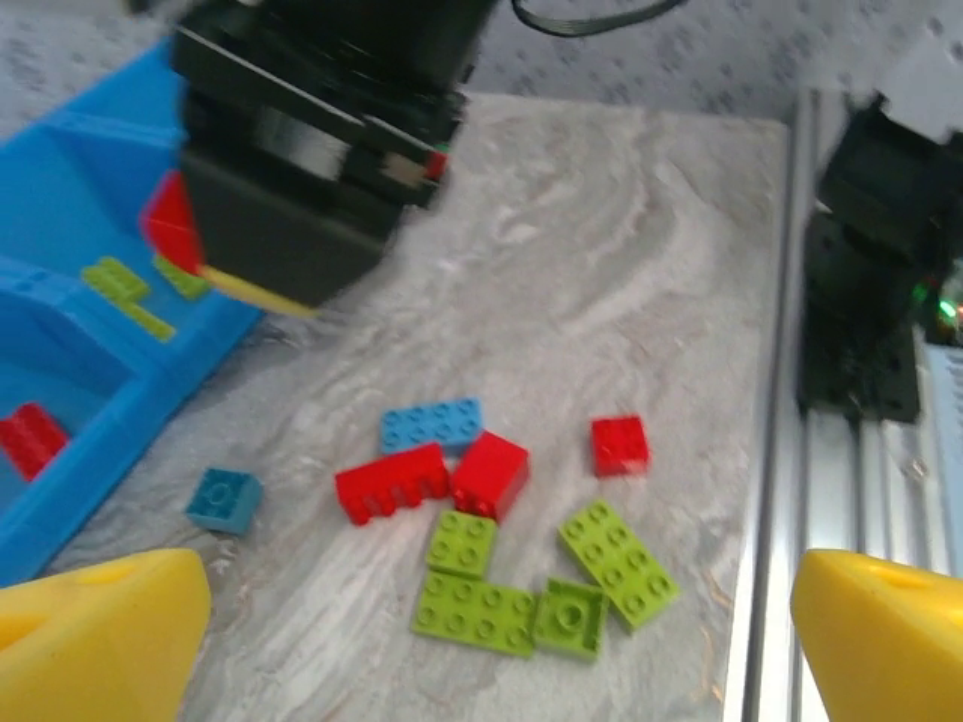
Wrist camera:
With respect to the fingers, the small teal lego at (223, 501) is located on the left.
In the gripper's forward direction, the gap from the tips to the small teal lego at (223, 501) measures 8.1 inches.
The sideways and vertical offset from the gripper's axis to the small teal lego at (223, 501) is 6.3 inches left and 5.9 inches down.
